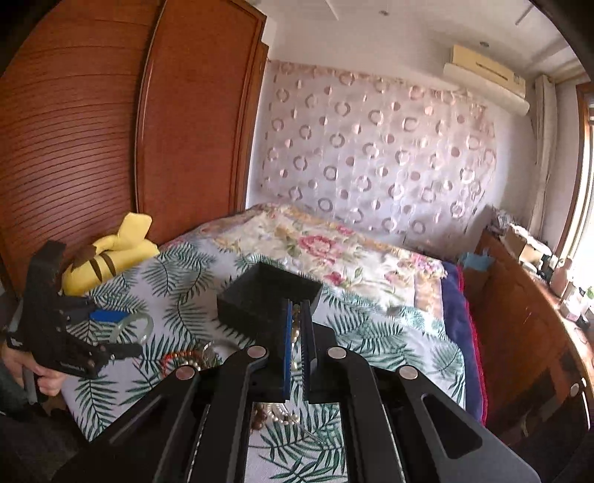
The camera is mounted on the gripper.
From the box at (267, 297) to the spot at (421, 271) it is 111.6 cm.
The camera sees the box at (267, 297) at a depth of 41.1 cm.
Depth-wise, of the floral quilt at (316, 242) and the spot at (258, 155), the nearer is the floral quilt at (316, 242).
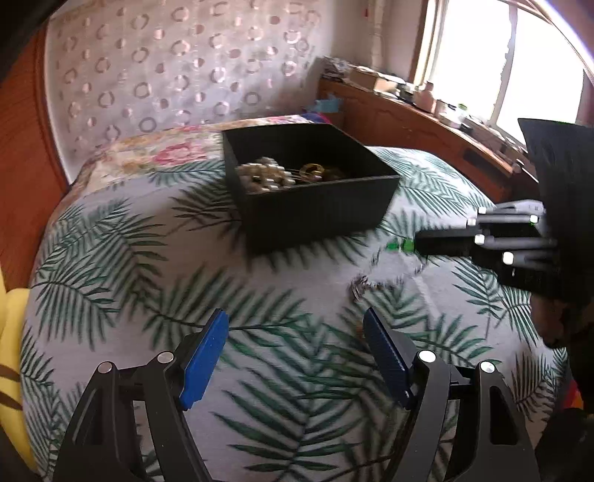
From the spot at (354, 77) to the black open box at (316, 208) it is 195.4 cm.
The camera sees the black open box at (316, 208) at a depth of 15.6 cm.
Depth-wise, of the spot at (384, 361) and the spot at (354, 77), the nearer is the spot at (384, 361).
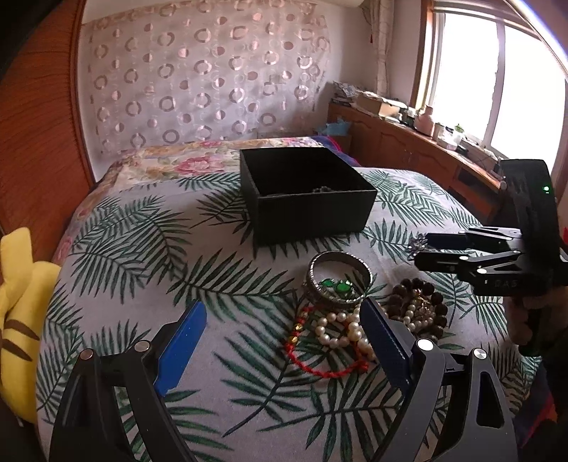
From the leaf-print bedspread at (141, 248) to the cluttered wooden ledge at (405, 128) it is 175.3 cm.
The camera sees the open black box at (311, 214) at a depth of 20.6 cm.
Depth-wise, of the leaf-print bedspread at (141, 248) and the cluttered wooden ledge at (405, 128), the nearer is the leaf-print bedspread.
